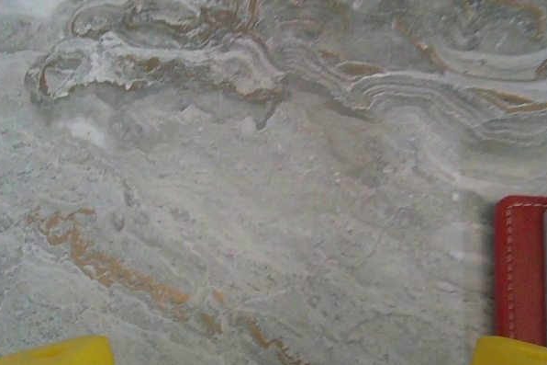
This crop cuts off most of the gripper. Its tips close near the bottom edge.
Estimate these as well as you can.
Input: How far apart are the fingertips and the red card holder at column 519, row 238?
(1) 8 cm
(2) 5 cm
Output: 1
